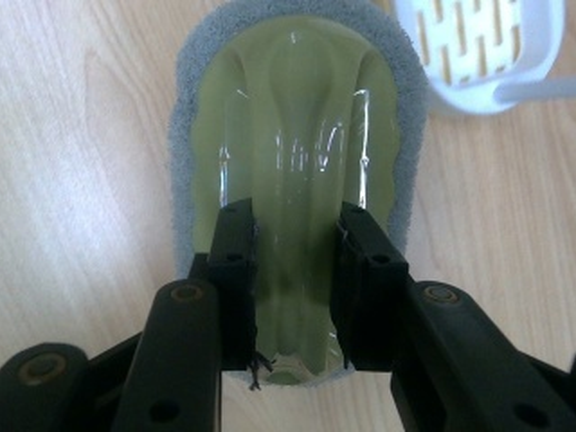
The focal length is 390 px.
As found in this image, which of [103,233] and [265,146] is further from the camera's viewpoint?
[103,233]

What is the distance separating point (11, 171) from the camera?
6.05 inches

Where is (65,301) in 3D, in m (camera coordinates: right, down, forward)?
(-0.103, 0.040, 0.171)

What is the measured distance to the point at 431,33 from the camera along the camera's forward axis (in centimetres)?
17.1

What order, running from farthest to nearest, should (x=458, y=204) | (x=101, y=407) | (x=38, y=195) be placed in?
(x=458, y=204) → (x=38, y=195) → (x=101, y=407)

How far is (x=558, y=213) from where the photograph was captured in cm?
22.5

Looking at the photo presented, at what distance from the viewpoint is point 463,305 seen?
7.2 cm

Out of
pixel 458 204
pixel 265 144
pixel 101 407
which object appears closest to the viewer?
pixel 101 407

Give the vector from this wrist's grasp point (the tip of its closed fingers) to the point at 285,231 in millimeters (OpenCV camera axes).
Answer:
(1, -3, -22)

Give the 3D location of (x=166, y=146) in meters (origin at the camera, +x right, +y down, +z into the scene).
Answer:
(-0.053, -0.030, 0.167)

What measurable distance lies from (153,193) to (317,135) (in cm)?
10.7

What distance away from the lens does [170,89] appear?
0.532ft

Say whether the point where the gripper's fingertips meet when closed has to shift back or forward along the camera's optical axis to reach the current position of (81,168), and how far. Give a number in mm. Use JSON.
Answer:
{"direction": "forward", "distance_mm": 48}

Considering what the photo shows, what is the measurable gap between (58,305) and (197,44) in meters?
0.141

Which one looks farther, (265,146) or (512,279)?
(512,279)

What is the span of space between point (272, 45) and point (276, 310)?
6.0cm

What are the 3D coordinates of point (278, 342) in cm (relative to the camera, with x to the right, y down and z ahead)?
(-0.3, 3.2, 9.7)

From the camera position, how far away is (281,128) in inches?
3.36

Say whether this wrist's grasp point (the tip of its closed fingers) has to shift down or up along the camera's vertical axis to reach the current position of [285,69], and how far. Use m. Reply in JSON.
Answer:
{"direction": "up", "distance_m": 0.038}

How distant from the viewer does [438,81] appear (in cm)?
16.6

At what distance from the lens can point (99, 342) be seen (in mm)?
179

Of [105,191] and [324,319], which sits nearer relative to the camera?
[324,319]

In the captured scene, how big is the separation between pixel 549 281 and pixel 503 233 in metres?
0.046

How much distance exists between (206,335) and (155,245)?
0.126 meters

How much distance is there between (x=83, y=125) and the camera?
0.157m

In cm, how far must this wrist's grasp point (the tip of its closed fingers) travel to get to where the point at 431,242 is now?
12.3

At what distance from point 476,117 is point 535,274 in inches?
3.86
